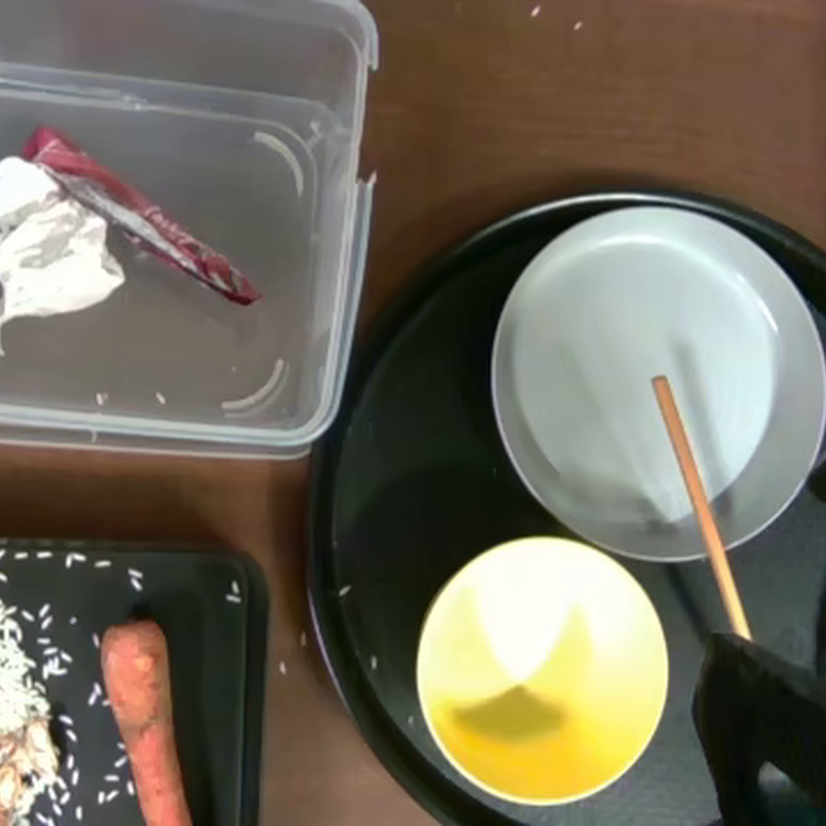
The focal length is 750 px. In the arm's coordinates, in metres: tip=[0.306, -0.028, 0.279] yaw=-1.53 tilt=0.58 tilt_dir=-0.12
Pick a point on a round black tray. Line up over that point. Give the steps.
Round black tray: pixel (418, 496)
Where the gripper would land: (275, 545)
Error right in the image ≈ 0.073 m
Error up in the image ≈ 0.026 m
Image right, in the arm's axes = (cos(yaw), sin(yaw)) = (cos(-1.53), sin(-1.53)) = (0.041, -0.999)
Image up, in the arm's axes = (-sin(yaw), cos(yaw)) = (0.999, 0.041)
Move = error right × image right + error up × image up = 0.073 × (0.041, -0.999) + 0.026 × (0.999, 0.041) = (0.029, -0.072) m
Goal = tip + move = (0.306, -0.028) + (0.029, -0.072) = (0.335, -0.100) m
Length of the move = √(0.029² + (-0.072)²) = 0.078 m
Lined up before moving (within 0.02 m)? 0.078 ≥ 0.02, so no
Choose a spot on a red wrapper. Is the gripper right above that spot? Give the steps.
Red wrapper: pixel (92, 184)
Where the gripper would land: (275, 545)
Error right in the image ≈ -0.091 m
Error up in the image ≈ 0.170 m
Image right, in the arm's axes = (cos(yaw), sin(yaw)) = (cos(-1.53), sin(-1.53)) = (0.041, -0.999)
Image up, in the arm's axes = (-sin(yaw), cos(yaw)) = (0.999, 0.041)
Move = error right × image right + error up × image up = -0.091 × (0.041, -0.999) + 0.170 × (0.999, 0.041) = (0.166, 0.098) m
Goal = tip + move = (0.306, -0.028) + (0.166, 0.098) = (0.472, 0.070) m
Length of the move = √(0.166² + 0.098²) = 0.193 m
Lined up (within 0.02 m)? 0.193 ≥ 0.02, so no
